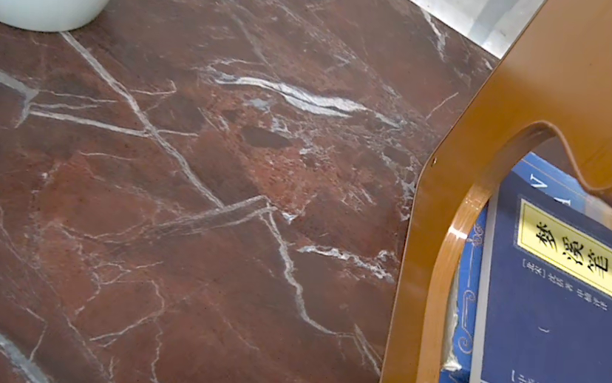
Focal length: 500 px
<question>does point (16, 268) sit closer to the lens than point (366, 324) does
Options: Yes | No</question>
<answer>Yes</answer>
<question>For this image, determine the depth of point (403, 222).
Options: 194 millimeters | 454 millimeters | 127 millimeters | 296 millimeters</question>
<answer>296 millimeters</answer>
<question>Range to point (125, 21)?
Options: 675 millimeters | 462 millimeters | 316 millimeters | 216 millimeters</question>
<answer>316 millimeters</answer>
